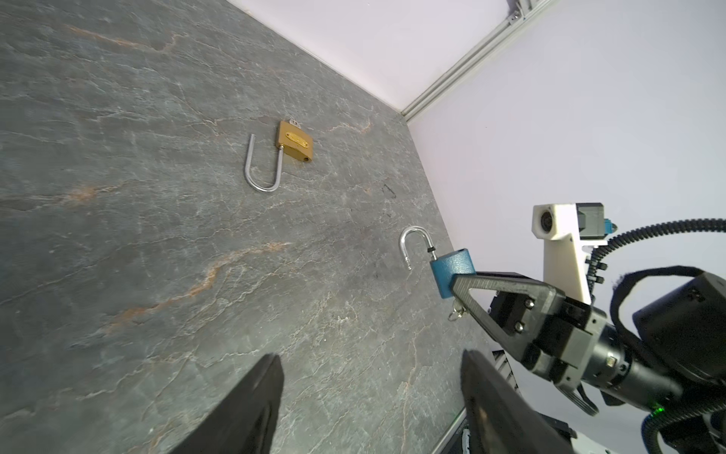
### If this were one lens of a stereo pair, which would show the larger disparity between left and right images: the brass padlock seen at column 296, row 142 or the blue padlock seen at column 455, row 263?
the blue padlock

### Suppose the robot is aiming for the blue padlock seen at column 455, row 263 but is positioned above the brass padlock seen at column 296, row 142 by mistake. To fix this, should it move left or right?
right

